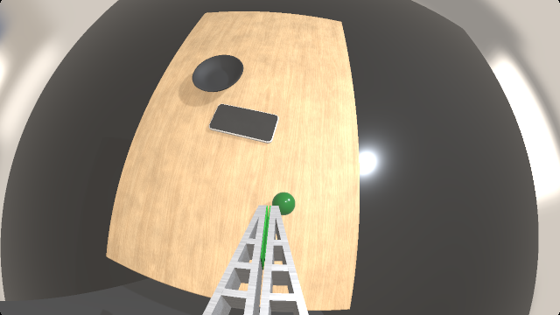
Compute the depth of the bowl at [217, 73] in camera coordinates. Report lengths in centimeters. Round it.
about 53 centimeters
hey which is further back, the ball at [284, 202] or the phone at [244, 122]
the phone
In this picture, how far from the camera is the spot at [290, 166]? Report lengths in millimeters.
about 436 millimeters
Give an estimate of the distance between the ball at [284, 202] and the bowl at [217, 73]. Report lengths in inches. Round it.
about 16 inches
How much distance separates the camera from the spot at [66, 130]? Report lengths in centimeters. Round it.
about 132 centimeters
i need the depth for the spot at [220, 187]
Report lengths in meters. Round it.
about 0.41 meters
